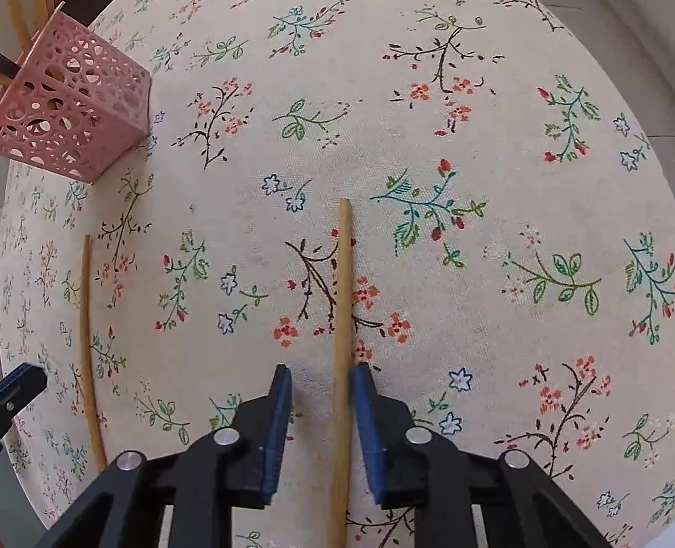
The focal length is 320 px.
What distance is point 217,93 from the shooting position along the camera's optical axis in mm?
155

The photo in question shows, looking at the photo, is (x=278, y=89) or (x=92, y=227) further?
(x=92, y=227)

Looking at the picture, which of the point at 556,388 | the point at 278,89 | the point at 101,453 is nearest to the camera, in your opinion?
the point at 556,388

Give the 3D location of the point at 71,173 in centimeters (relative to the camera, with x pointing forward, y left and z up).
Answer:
(16.1, 18.3, 7.4)

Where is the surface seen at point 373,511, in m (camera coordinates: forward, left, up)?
(0.117, -0.018, -0.106)

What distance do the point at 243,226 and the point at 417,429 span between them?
11.2 centimetres

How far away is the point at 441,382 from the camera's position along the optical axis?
115 mm

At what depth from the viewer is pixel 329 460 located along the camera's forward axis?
125 mm

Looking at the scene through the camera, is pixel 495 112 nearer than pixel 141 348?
Yes

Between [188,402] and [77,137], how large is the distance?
172 millimetres

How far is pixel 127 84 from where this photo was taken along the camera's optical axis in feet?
0.50

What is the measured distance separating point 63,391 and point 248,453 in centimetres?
24.8

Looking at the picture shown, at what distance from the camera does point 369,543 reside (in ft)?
0.38

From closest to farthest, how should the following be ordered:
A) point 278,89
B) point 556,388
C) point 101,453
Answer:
point 556,388 < point 278,89 < point 101,453

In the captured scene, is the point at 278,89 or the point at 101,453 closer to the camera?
the point at 278,89

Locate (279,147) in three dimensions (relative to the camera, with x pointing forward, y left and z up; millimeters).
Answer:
(141, 26, 59)

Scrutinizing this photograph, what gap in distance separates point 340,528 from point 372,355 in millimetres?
88

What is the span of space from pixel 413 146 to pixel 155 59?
21.1 centimetres

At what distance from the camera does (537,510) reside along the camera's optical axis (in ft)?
0.15

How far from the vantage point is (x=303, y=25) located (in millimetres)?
144

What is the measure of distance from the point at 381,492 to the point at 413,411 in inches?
2.43

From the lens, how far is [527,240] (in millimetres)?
109

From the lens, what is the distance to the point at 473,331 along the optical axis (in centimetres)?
11.3
